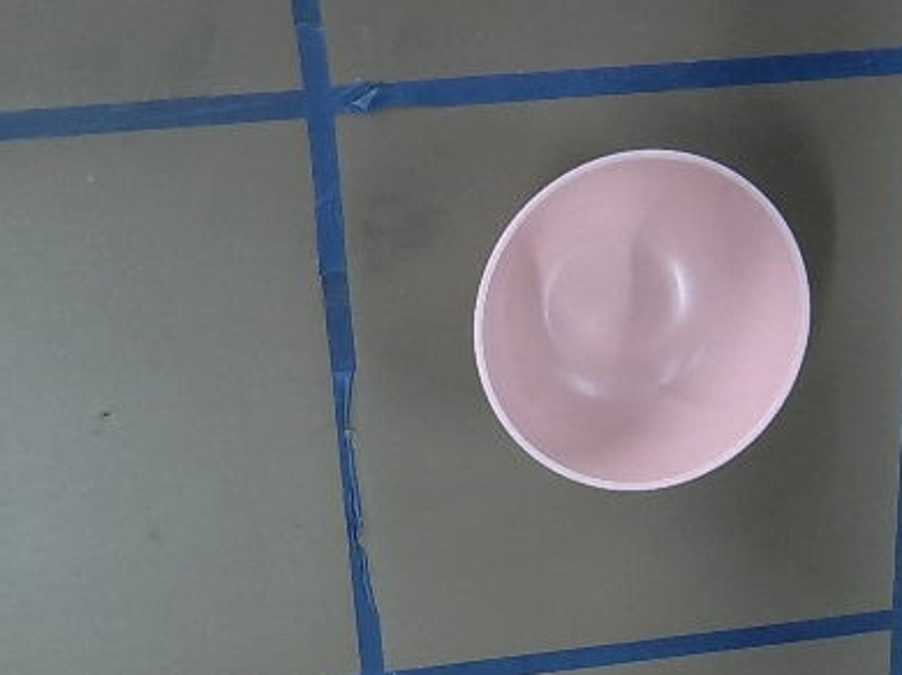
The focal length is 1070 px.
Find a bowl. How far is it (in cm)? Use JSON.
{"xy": [641, 317], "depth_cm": 42.3}
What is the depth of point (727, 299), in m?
0.406
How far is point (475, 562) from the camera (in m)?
0.447
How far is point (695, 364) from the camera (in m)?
0.419
